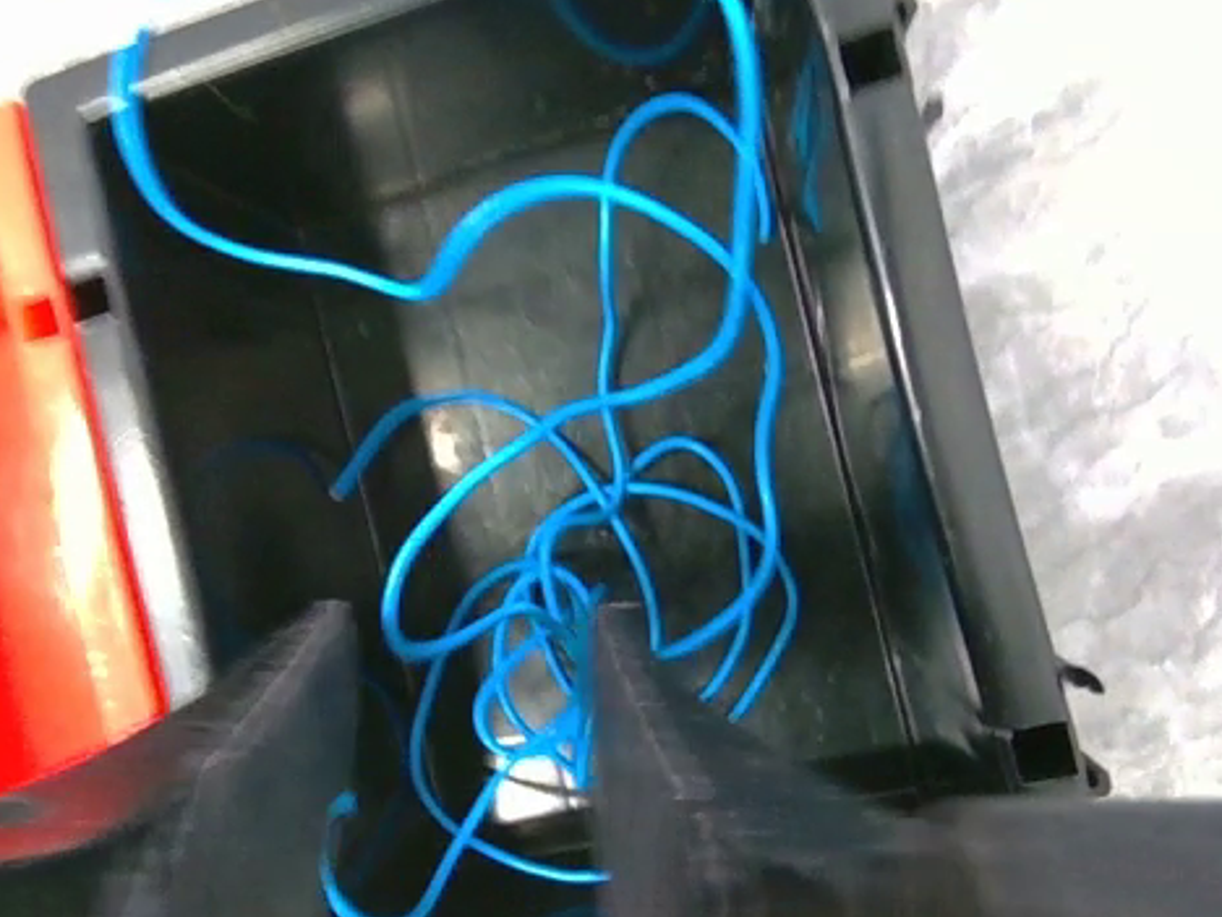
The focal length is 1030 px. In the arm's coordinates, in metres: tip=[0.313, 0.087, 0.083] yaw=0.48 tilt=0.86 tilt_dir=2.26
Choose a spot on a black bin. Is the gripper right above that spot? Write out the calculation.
Black bin: pixel (335, 113)
Where the gripper would land: (554, 576)
Offset right in the picture ~ -0.027 m
Offset up in the picture ~ 0.081 m
Picture right, in the arm's axes = (cos(yaw), sin(yaw)) = (cos(0.48), sin(0.48)) = (0.887, 0.462)
Picture up, in the arm's axes = (-sin(yaw), cos(yaw)) = (-0.462, 0.887)
Move = offset right * picture right + offset up * picture up = -0.027 * (0.887, 0.462) + 0.081 * (-0.462, 0.887) = (-0.061, 0.059) m
New position = tip + move = (0.313, 0.087) + (-0.061, 0.059) = (0.252, 0.146) m
Length of the move = sqrt((-0.061)**2 + 0.059**2) = 0.085 m
Lined up (within 0.02 m)? 0.085 >= 0.02, so no
